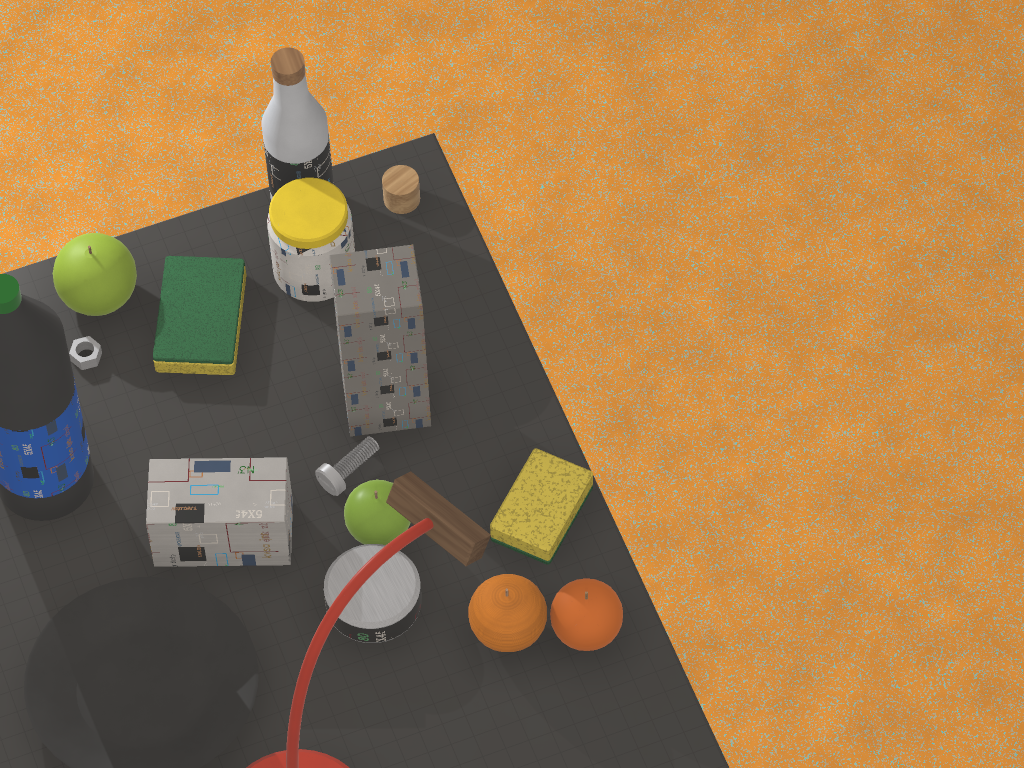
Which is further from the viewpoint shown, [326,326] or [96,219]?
[96,219]

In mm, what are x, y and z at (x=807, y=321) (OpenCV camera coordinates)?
(331, -70, 4525)

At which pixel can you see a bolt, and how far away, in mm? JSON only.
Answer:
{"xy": [345, 467], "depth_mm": 3617}

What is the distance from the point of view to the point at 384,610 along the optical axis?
352.2 centimetres

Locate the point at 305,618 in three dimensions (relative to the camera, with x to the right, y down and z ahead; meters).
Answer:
(-0.182, 0.207, 3.559)

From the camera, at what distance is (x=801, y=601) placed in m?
4.33

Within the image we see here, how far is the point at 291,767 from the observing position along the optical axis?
11.021 feet

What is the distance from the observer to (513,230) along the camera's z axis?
4.60 metres

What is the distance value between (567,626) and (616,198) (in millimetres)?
1202

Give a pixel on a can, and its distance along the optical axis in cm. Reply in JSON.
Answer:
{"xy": [377, 598], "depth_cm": 352.8}

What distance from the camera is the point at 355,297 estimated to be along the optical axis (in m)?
3.50

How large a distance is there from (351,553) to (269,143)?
39.4 centimetres

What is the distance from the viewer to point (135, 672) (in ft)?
11.58

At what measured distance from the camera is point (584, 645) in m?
3.50

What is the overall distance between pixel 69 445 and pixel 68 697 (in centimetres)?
22.1

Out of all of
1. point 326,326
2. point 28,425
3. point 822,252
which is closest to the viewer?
point 28,425

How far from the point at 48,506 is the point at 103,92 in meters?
1.21

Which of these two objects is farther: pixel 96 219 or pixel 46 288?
pixel 96 219

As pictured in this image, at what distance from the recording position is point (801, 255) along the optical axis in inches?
180.02
